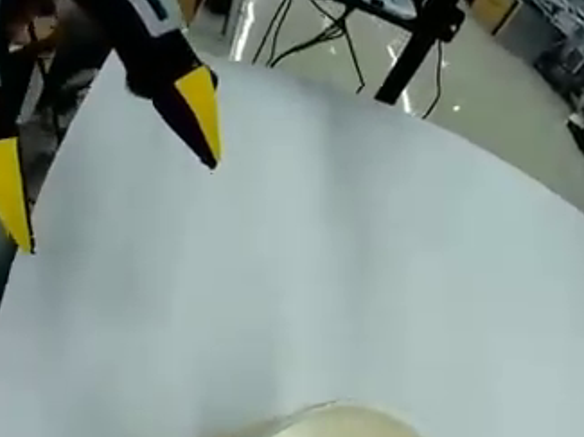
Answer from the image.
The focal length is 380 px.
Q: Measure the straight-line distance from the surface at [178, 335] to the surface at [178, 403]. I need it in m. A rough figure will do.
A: Around 0.05 metres.
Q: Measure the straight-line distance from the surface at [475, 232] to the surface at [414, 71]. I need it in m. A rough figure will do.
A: Around 0.28 metres.
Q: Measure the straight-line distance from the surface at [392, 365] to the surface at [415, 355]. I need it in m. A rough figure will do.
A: Around 0.03 metres.
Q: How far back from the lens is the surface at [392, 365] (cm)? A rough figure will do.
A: 31 centimetres from the camera.
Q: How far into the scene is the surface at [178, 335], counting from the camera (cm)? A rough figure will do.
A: The surface at [178, 335] sits about 26 centimetres away.
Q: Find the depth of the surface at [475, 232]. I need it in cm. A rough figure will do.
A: Around 45 centimetres.
